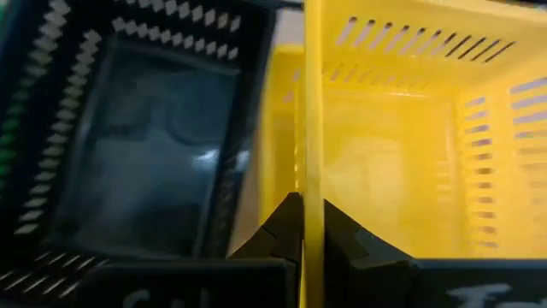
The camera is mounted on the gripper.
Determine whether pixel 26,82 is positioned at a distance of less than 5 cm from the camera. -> nope
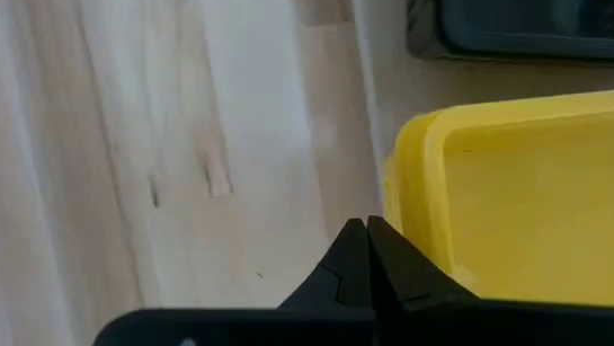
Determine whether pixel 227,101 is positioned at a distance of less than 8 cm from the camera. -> nope
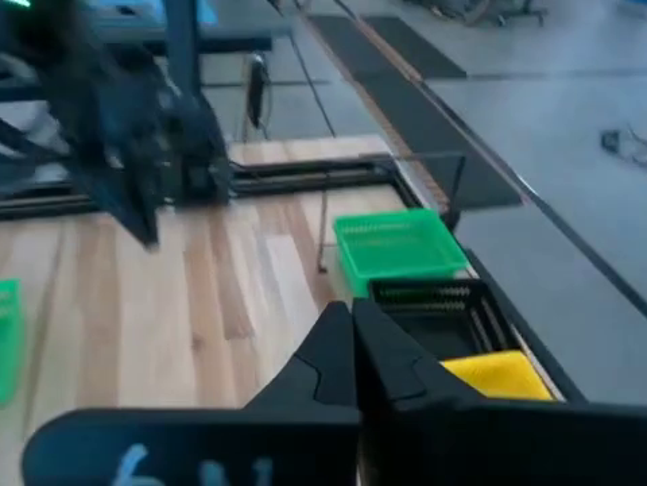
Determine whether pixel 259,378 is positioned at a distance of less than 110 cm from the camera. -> yep
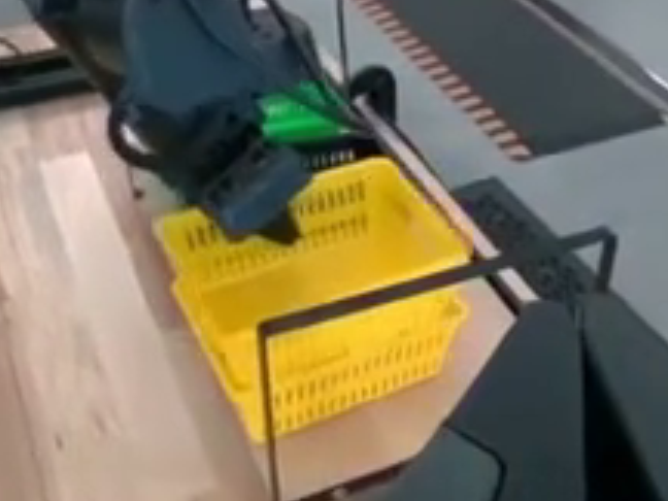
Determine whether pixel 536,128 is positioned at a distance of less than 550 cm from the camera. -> yep
